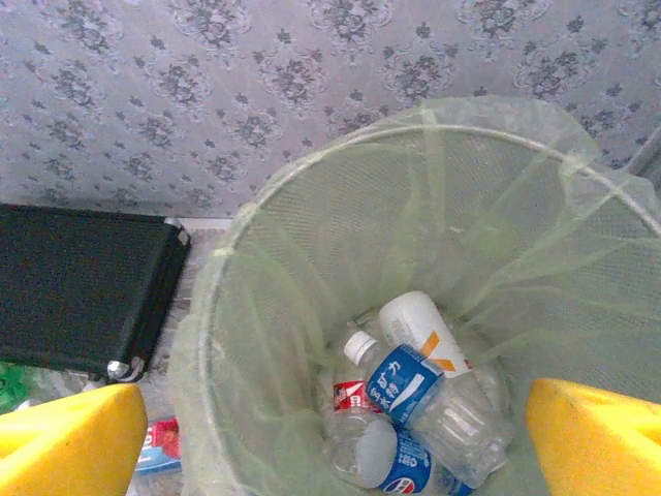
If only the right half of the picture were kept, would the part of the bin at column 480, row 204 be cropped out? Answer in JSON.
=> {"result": "no"}
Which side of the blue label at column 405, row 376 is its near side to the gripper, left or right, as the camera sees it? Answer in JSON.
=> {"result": "left"}
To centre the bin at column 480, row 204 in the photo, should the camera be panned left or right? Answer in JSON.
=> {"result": "right"}
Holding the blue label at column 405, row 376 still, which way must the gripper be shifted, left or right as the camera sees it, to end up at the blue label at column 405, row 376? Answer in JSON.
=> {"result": "right"}
